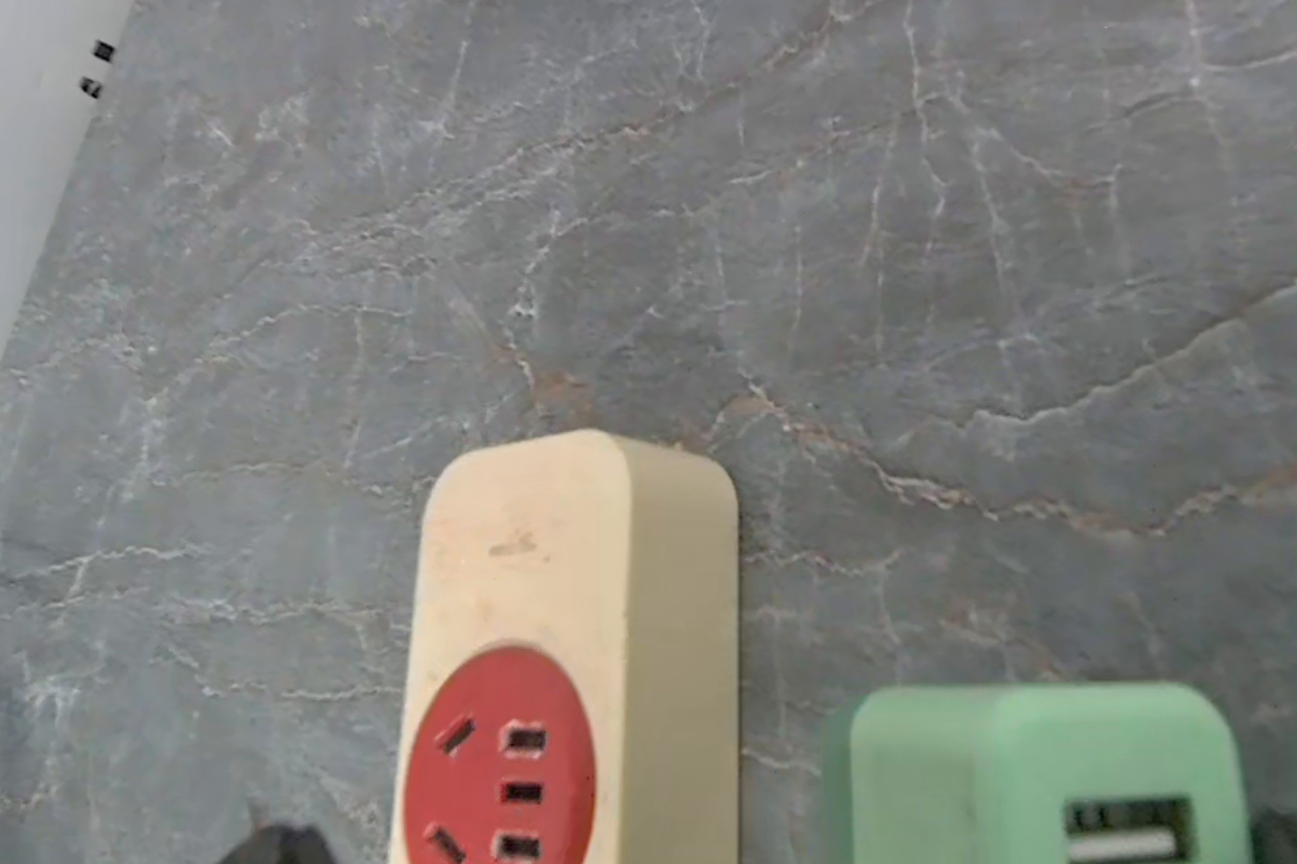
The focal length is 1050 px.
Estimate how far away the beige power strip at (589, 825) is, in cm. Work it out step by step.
True size ≈ 5.1 cm
Edges: (393, 825), (738, 825)
Apparent size = 738 − 393 = 345 px
Depth = focal length × true size / apparent size = 1050 × 5.1 / 345 = 15.5 cm
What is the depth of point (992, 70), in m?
0.17
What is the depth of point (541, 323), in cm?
21.5
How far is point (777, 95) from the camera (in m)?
0.20
